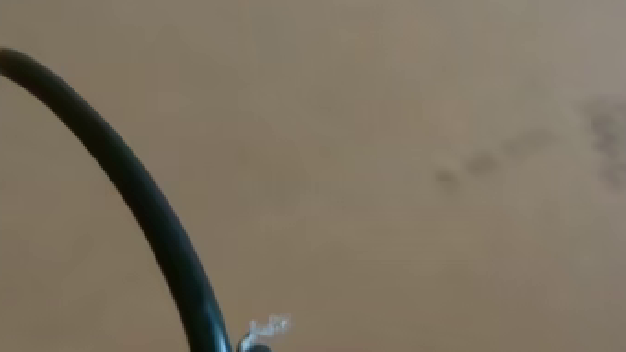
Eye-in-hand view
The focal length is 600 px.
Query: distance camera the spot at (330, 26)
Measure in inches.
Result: 11.9 in
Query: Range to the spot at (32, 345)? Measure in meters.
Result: 0.481 m
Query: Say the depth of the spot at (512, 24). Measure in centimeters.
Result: 33.4 cm
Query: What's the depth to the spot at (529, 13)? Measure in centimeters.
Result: 33.1 cm
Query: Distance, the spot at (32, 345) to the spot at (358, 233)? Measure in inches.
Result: 11.3 in
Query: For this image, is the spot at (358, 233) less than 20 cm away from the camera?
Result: no
